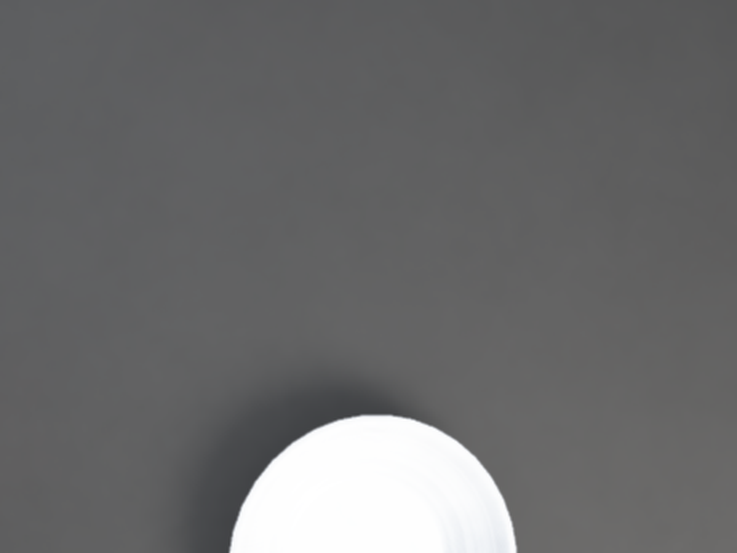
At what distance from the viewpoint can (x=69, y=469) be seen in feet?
1.532

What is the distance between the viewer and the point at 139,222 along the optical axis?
1.632 feet

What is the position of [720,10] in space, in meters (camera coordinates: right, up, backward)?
(0.225, 0.170, -0.635)

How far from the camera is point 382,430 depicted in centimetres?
50.4

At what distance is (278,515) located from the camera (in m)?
0.489

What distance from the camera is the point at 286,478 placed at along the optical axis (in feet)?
1.596

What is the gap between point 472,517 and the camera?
0.519 m

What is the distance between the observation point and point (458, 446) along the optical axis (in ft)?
1.681

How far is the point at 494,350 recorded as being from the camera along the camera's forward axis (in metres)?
0.553

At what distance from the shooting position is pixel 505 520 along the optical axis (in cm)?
51.5

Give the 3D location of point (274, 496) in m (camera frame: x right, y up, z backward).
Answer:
(-0.050, -0.118, -0.483)
